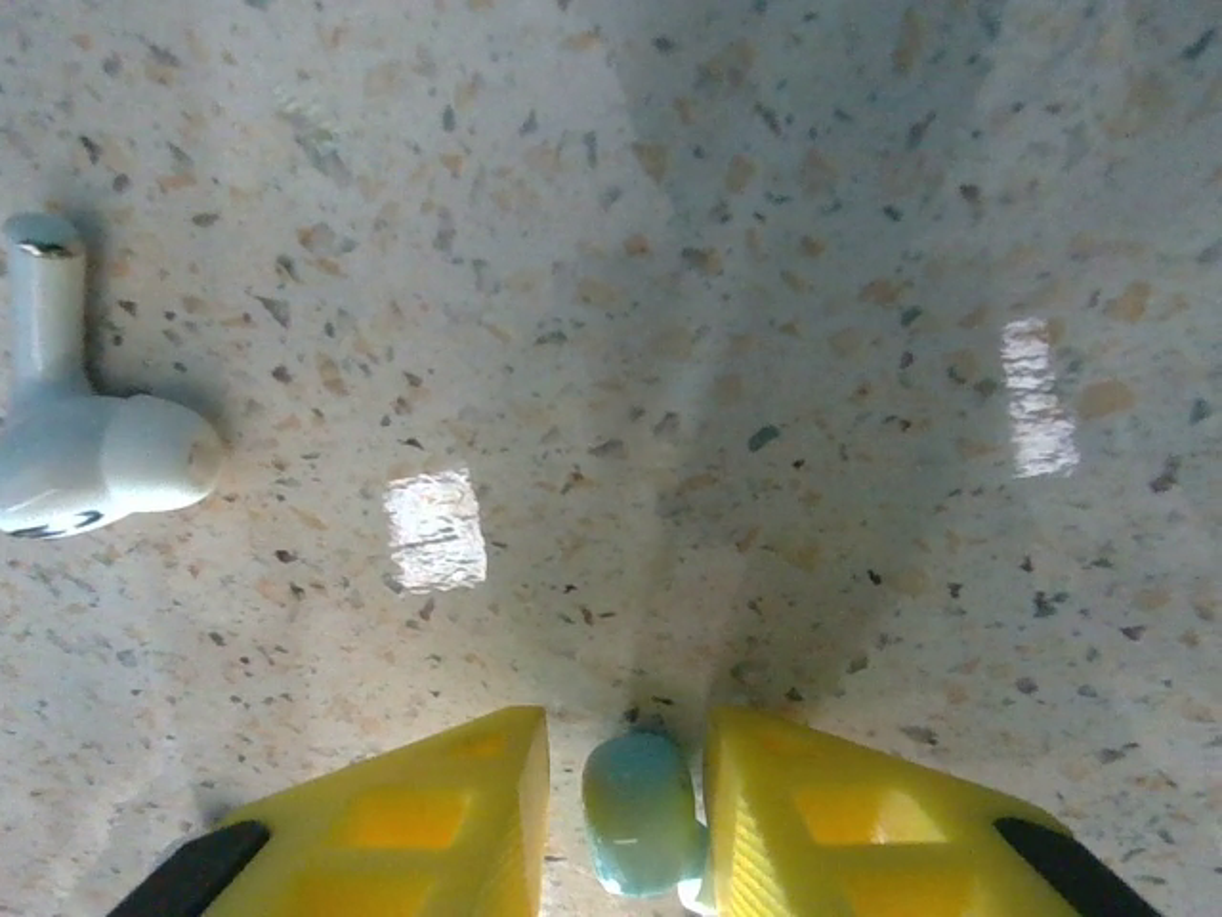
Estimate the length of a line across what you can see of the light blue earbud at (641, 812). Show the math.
True size: about 1.3 cm
Opposite edges: (587, 825), (693, 801)
Size in the image = sqrt((693 - 587)^2 + (825 - 801)^2) = 109 px
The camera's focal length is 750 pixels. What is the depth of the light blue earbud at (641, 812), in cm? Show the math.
Distance from the camera = focal length * true size / size in the image = 750 * 1.3 / 109 = 8.9 cm
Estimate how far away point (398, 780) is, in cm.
7.1
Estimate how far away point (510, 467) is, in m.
0.079
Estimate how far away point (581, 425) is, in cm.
7.5
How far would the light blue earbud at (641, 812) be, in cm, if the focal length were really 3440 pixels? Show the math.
Distance from the camera = focal length * true size / size in the image = 3440 * 1.3 / 109 = 41.0 cm
